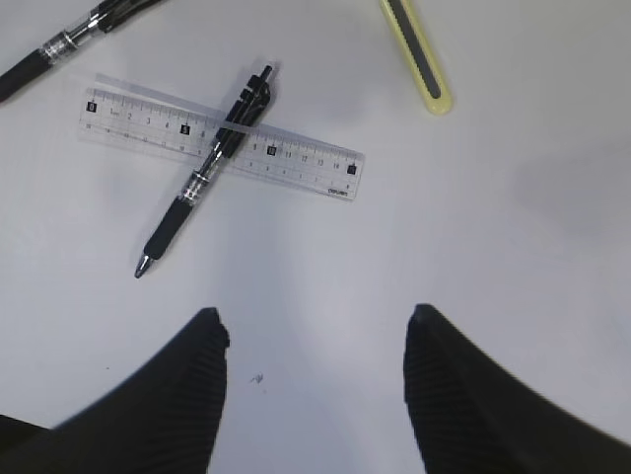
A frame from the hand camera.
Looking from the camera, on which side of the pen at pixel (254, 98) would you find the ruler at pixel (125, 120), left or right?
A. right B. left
B
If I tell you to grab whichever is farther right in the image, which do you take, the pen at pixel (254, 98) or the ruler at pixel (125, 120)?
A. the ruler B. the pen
B
